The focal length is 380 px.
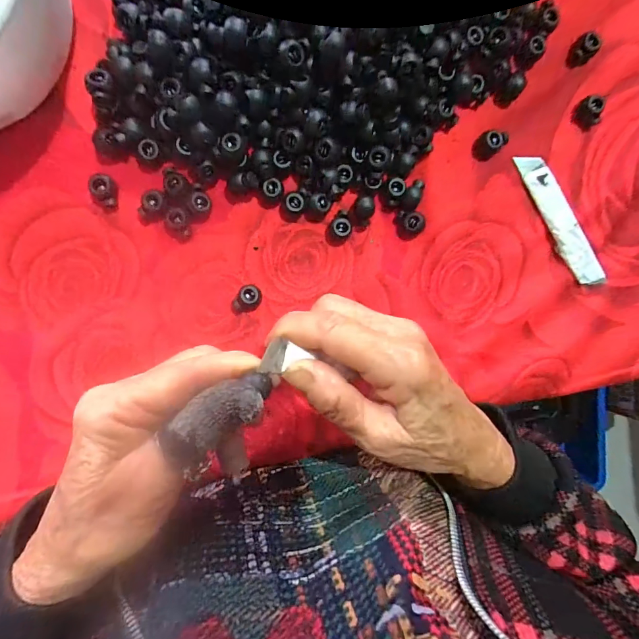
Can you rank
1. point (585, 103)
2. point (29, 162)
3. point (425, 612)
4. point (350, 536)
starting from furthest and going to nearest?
point (585, 103)
point (29, 162)
point (350, 536)
point (425, 612)

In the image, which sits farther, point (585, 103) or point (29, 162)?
point (585, 103)

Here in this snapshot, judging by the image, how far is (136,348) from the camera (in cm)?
24.5

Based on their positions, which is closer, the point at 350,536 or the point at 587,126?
the point at 350,536

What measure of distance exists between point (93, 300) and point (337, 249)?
16.2 centimetres

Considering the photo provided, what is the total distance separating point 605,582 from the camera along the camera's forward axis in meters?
0.223

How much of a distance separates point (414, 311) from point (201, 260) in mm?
148

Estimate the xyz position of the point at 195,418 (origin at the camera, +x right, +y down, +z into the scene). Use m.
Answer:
(-0.054, 0.043, 0.167)

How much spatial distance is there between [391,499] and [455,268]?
15.4 centimetres

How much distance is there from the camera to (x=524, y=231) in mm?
265

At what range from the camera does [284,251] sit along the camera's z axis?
10.19 inches

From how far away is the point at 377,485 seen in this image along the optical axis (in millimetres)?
238

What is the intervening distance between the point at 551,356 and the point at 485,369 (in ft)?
0.163

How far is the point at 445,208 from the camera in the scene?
260 millimetres

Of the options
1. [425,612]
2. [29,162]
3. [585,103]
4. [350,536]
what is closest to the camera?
[425,612]

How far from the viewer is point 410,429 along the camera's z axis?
18.0 cm

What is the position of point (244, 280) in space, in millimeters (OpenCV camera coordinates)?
(-51, -26, 256)

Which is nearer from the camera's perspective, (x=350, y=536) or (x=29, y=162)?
(x=350, y=536)

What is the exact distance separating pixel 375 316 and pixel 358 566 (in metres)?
0.122

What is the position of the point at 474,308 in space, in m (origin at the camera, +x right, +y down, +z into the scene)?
(0.107, -0.008, 0.265)

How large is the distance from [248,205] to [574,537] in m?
0.291

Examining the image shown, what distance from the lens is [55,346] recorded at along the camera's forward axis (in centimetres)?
24.2

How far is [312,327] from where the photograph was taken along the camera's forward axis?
0.604 ft
